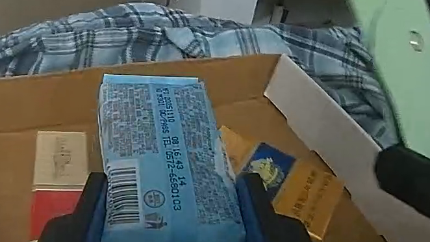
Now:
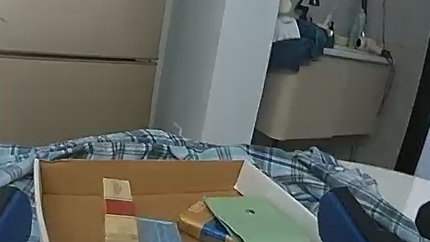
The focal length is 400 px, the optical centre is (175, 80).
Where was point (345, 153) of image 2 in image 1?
hidden
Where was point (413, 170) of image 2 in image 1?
hidden
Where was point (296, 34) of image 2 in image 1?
out of view
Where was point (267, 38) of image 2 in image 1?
out of view
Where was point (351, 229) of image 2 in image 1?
on the gripper
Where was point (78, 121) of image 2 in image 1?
out of view
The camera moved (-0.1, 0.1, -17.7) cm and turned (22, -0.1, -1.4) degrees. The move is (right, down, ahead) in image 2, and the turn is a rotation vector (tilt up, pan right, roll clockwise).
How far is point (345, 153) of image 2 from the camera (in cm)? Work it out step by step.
Match in image 1: hidden, so can't triangulate
Estimated depth ≈ 227.8 cm
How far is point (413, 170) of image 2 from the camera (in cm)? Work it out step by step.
Match in image 1: hidden, so can't triangulate
Estimated depth ≈ 187.6 cm
